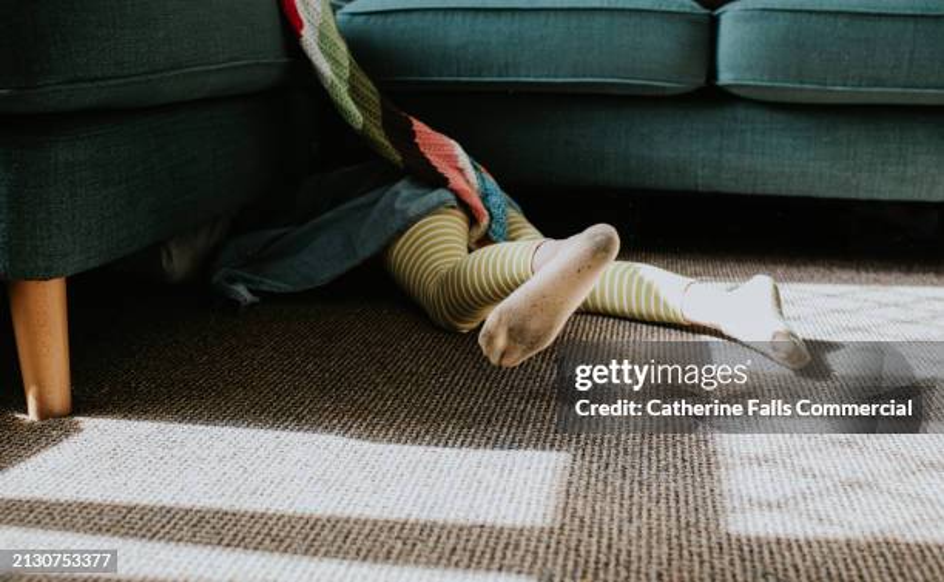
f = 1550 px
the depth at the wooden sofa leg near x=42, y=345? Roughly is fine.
1.6 m.
